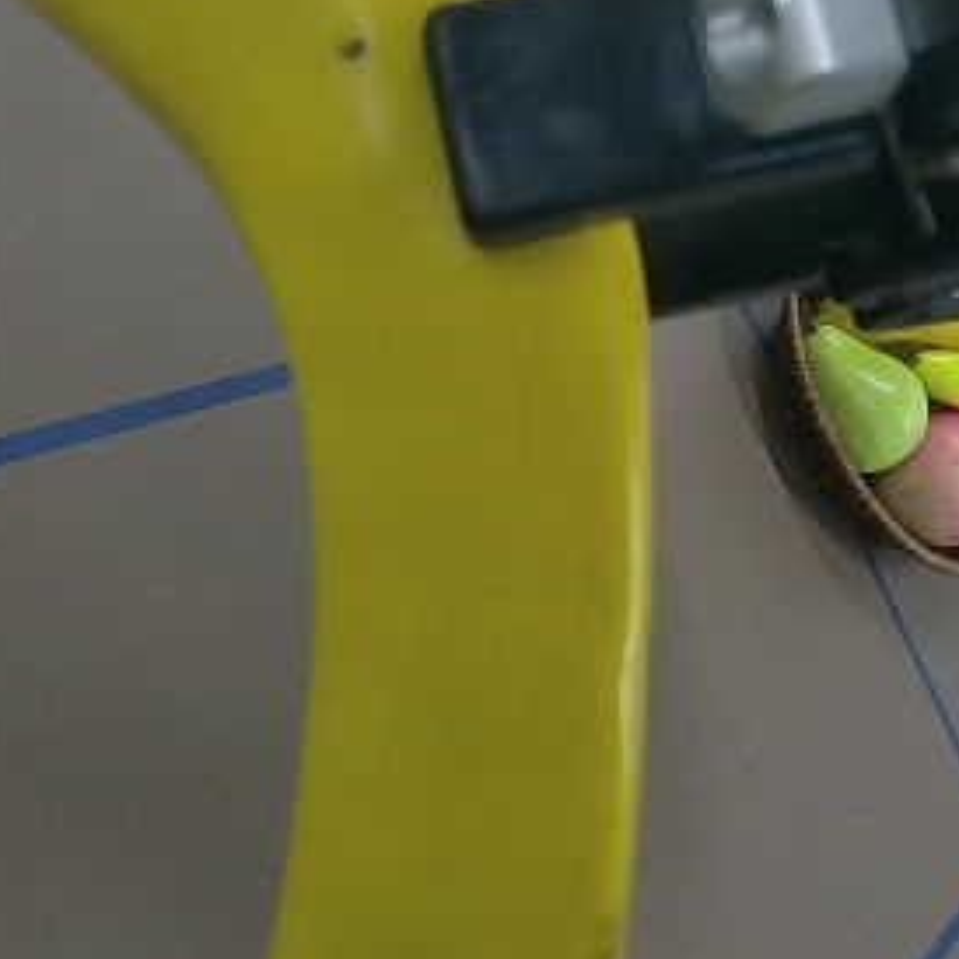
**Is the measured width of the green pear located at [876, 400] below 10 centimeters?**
yep

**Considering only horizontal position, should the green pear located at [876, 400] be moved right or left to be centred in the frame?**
left

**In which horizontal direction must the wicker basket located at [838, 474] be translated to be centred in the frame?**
left

